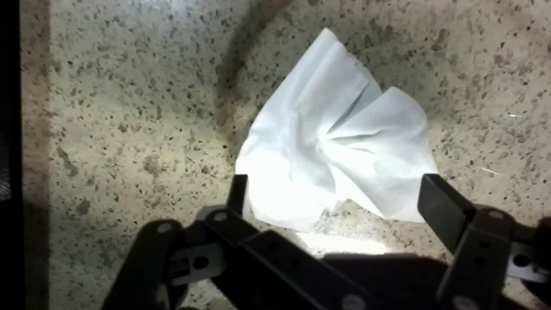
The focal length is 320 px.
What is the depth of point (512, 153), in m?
0.199
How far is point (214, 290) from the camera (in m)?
0.226
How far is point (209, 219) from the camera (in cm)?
11.4
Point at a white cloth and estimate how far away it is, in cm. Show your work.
Position in the image: (335, 149)
Edges: (266, 103), (417, 221)
Span in the image = sqrt((417 - 266)^2 + (221 - 103)^2) = 192 px
Physical span ≈ 12.2 cm
Distance from the camera = focal length * physical span / span in the image = 320 * 12.2 / 192 = 20.3 cm
